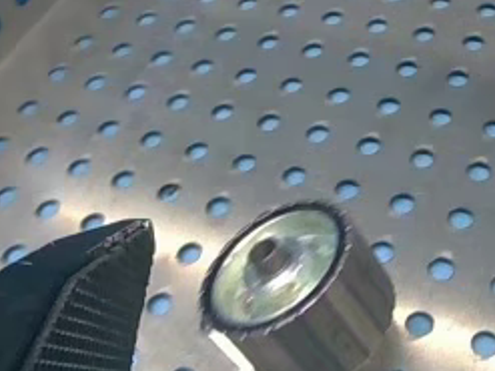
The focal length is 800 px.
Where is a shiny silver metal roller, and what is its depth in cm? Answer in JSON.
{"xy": [299, 293], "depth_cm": 15.8}
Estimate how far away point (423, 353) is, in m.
0.189
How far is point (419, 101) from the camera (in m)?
0.243
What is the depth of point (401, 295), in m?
0.201
